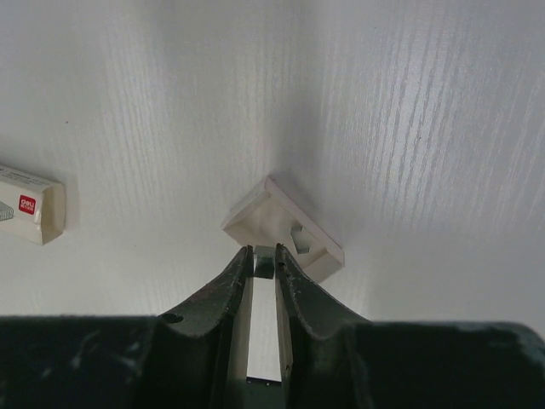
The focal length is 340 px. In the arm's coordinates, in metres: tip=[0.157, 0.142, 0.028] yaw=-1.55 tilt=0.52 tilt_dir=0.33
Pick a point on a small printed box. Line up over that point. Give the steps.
Small printed box: pixel (32, 208)
Where the gripper would land: (264, 252)
Offset right in the image ~ -0.117 m
Offset up in the image ~ 0.012 m
Image right, in the arm's axes = (cos(yaw), sin(yaw)) = (cos(-1.55), sin(-1.55)) = (0.021, -1.000)
Image up, in the arm's axes = (-sin(yaw), cos(yaw)) = (1.000, 0.021)
Move = offset right * image right + offset up * image up = -0.117 * (0.021, -1.000) + 0.012 * (1.000, 0.021) = (0.010, 0.117) m
Goal = tip + move = (0.157, 0.142) + (0.010, 0.117) = (0.167, 0.259) m
Length of the move = sqrt(0.010**2 + 0.117**2) = 0.117 m
Lined up before moving (within 0.02 m)? 0.117 >= 0.02, so no
